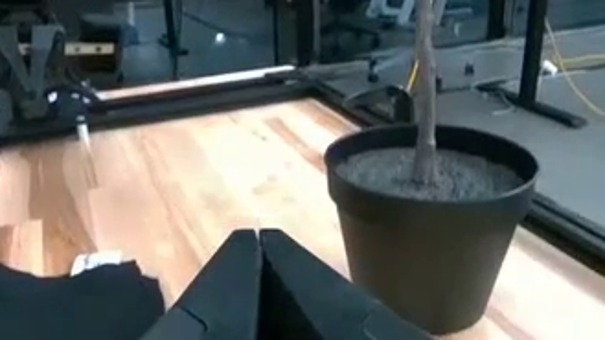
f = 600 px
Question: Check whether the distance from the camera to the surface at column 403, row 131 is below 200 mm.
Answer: No

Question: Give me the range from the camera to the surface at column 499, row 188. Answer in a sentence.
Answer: The surface at column 499, row 188 appears at a camera distance of 371 mm.

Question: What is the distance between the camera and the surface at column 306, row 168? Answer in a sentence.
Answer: Measured from the camera, the surface at column 306, row 168 is 613 mm away.

